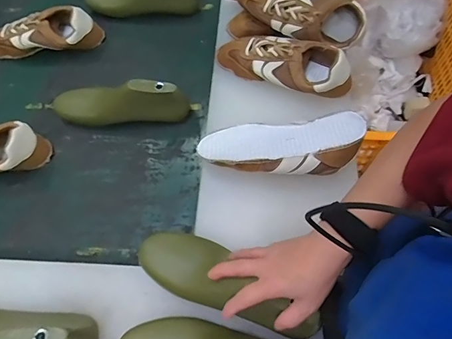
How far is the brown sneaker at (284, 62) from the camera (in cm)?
66.1
